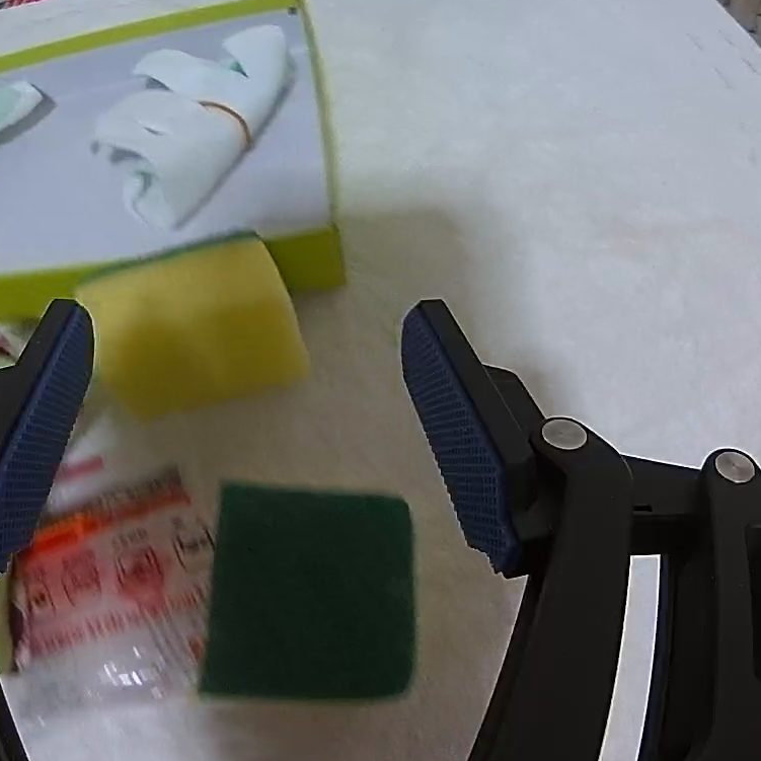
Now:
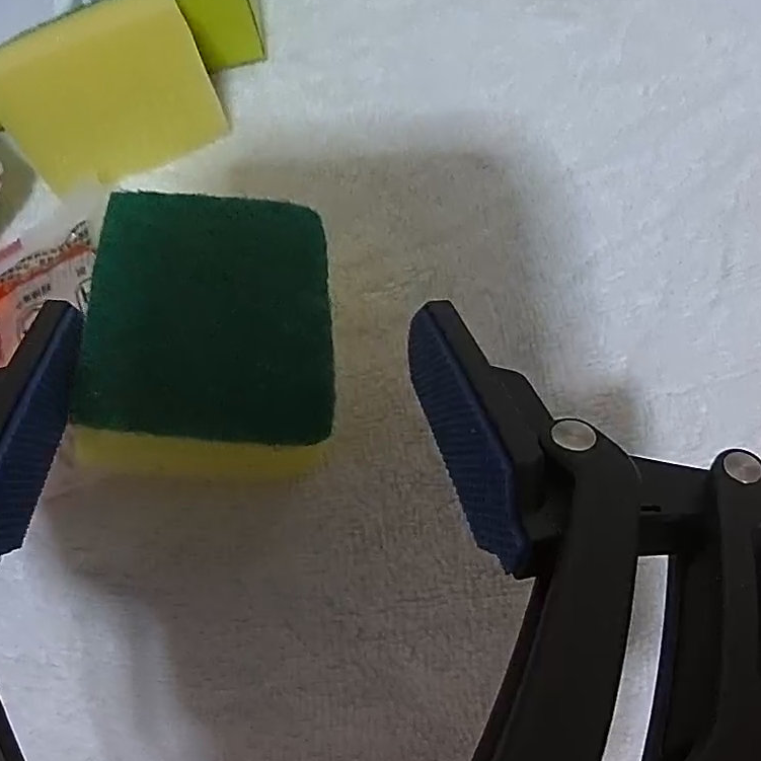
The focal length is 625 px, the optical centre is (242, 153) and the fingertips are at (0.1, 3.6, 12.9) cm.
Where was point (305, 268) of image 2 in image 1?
[394, 558]
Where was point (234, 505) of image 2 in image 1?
[315, 718]
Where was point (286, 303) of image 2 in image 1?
[374, 589]
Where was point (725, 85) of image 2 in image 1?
out of view
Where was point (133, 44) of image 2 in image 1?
[230, 310]
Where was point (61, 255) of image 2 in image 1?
[153, 499]
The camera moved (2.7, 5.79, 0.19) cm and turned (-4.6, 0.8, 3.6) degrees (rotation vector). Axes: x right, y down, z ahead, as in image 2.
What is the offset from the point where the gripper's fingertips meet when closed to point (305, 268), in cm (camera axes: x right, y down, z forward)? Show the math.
Match in image 1: (394, 558)
Lens distortion: too large to triangulate
Estimated depth ≈ 12.3 cm
Right of the camera = (x - centre x) · depth / focal length = (305 - 242) · 12.3 / 625 = 1.2 cm
Down from the camera = (y - centre y) · depth / focal length = (268 - 153) · 12.3 / 625 = 2.3 cm
From the fingertips = (right, down, depth) - fingertips = (1.2, 2.3, 12.3) - (0.1, 3.6, 12.9) = (1.1, -1.3, -0.6) cm
Between the fingers? maybe
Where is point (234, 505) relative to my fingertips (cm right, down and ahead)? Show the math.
Match in image 1: (315, 718)
Lens distortion: too large to triangulate
Estimated depth ≈ 11.8 cm
Right of the camera ≈ -0.2 cm
Down from the camera ≈ 7.5 cm
From the fingertips = (right, down, depth) - fingertips = (-0.2, 7.5, 11.8) - (0.1, 3.6, 12.9) = (-0.3, 3.9, -1.1) cm
Between the fingers? no
